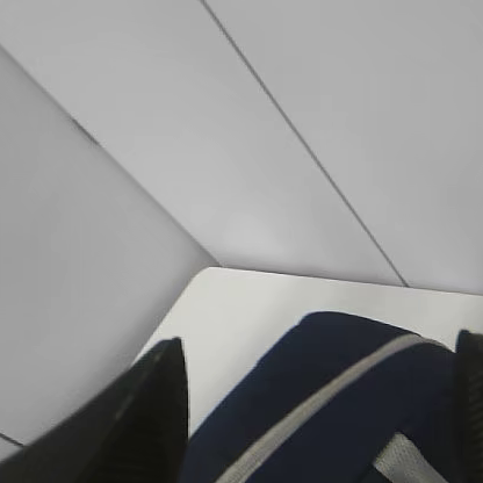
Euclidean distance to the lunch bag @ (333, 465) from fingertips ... 0.181m
